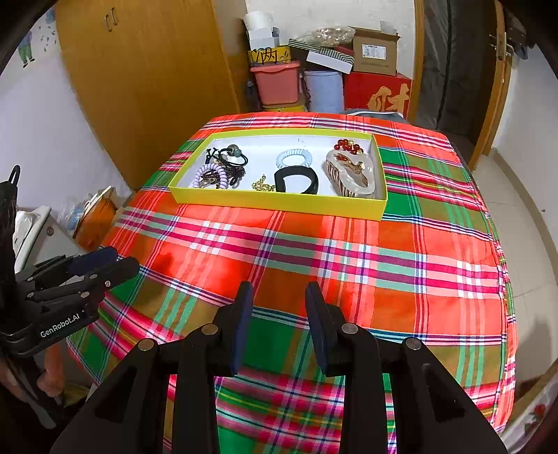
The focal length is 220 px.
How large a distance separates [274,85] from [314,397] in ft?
3.422

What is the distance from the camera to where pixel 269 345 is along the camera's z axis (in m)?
0.164

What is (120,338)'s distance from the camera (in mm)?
173

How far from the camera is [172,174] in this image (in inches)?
13.52

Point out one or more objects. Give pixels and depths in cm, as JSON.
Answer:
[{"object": "wooden wardrobe", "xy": [150, 77], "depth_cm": 55.0}, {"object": "red box", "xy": [378, 94], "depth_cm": 86.9}, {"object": "pale blue bucket", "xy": [322, 91], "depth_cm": 84.8}, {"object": "pink bin", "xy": [277, 81], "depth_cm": 78.5}]

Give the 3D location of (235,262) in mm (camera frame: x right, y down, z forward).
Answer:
(-43, 29, 218)

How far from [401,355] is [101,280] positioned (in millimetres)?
188

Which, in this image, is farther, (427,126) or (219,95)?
(427,126)

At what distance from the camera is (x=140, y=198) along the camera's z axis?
1.036 ft

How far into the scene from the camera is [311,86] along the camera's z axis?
84.7 centimetres

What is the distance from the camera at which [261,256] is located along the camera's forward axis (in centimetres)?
21.8

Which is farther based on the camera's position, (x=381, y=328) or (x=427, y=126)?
(x=427, y=126)

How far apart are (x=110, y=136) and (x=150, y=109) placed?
0.326 meters

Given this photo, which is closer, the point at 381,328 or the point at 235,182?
the point at 381,328

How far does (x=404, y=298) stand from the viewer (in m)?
0.169

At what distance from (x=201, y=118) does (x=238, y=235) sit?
0.730 metres

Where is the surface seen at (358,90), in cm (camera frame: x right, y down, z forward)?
(41.7, -74.1, 87.1)

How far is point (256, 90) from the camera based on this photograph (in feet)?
2.696
